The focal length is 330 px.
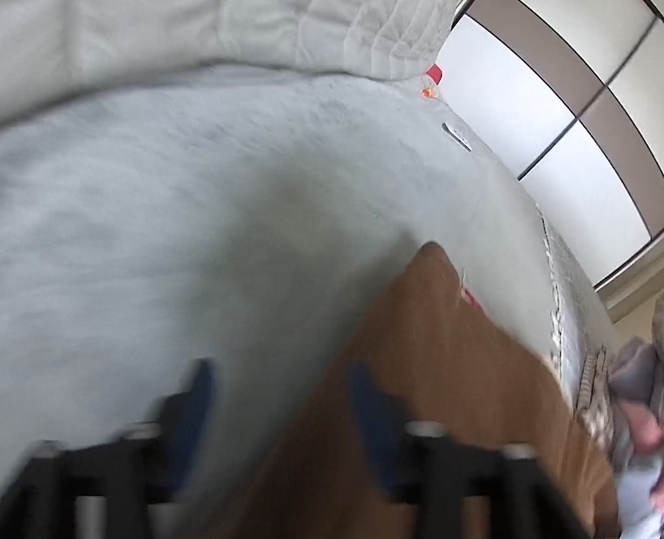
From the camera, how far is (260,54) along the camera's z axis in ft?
0.953

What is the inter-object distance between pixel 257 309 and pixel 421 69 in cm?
102.5

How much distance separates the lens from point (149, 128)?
0.213m

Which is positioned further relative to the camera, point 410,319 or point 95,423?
point 410,319

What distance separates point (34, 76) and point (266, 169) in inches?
8.14

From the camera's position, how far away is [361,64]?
1.714ft

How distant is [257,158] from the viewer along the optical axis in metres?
0.280

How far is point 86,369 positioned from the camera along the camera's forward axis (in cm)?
12.6

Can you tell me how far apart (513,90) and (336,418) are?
1.920m

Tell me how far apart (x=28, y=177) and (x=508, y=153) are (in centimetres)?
196.9

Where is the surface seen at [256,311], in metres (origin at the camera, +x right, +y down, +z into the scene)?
(-0.048, 0.026, 0.204)

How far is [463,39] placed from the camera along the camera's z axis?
138.0 cm

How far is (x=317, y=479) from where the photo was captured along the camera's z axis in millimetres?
136

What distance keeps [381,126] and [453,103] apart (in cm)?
143.2

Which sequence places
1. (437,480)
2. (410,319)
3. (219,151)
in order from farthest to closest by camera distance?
1. (219,151)
2. (410,319)
3. (437,480)

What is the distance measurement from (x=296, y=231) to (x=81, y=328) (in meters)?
0.174

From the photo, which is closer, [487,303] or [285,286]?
[285,286]

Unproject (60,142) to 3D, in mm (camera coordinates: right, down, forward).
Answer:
(-176, -90, 153)

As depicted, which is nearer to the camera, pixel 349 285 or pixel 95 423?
pixel 95 423

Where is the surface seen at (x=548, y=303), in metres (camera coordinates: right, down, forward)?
(0.440, 0.060, 0.559)

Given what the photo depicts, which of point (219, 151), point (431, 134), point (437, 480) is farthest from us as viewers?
point (431, 134)

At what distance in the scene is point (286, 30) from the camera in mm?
297

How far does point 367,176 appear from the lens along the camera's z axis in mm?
375
